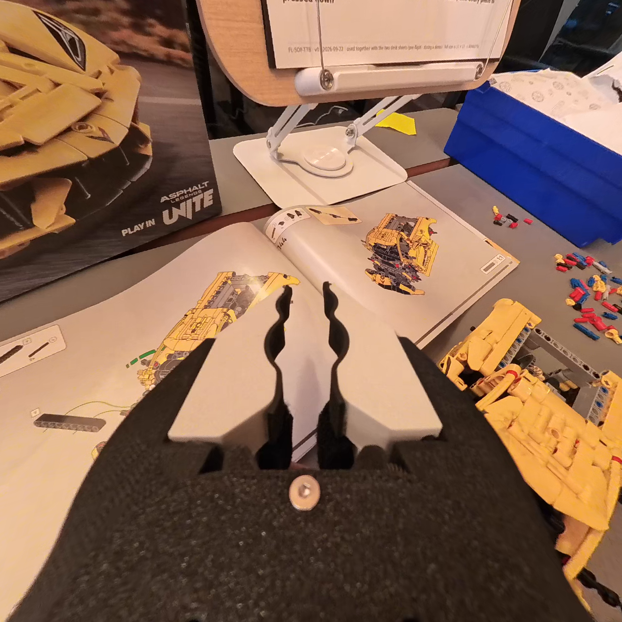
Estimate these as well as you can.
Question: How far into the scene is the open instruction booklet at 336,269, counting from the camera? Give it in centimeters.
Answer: 24.0

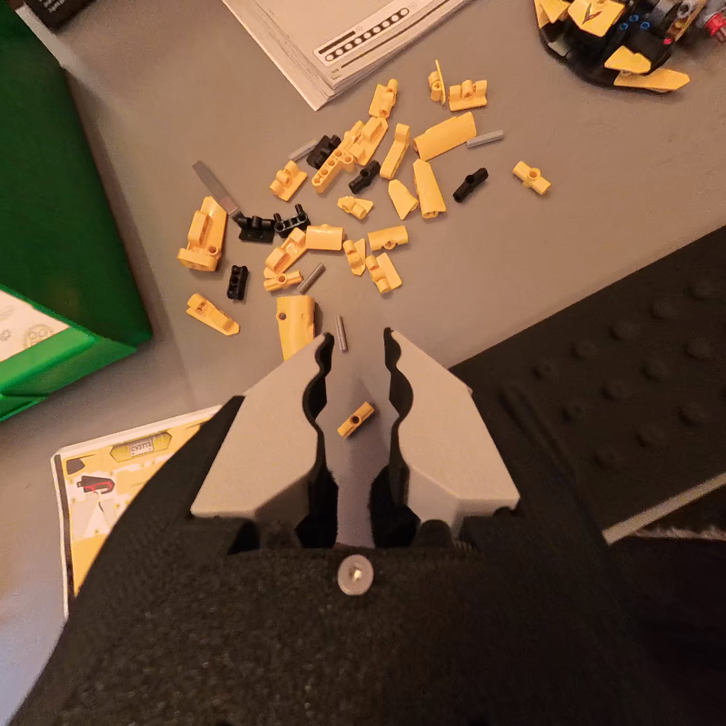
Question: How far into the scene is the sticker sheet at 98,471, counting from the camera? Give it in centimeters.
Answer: 19.6

